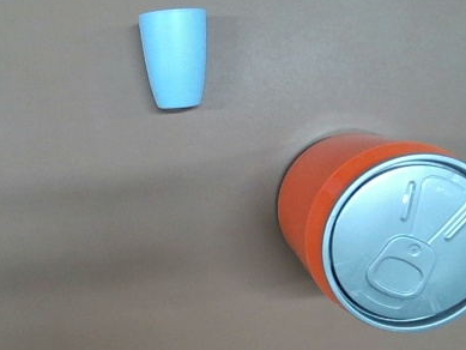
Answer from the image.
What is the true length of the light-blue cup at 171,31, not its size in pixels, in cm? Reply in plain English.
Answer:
The span of the light-blue cup at 171,31 along its longest direction is 10.9cm.
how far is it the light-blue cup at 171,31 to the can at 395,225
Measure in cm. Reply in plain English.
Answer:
Straight-line distance, the light-blue cup at 171,31 to the can at 395,225: 31.0cm.
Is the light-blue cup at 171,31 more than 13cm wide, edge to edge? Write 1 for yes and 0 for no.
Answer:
0
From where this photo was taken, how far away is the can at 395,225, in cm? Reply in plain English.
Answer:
The distance from the camera to the can at 395,225 comes out to 41.0cm.
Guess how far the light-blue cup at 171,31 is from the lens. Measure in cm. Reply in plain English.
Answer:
The distance from the camera to the light-blue cup at 171,31 is 51.0cm.
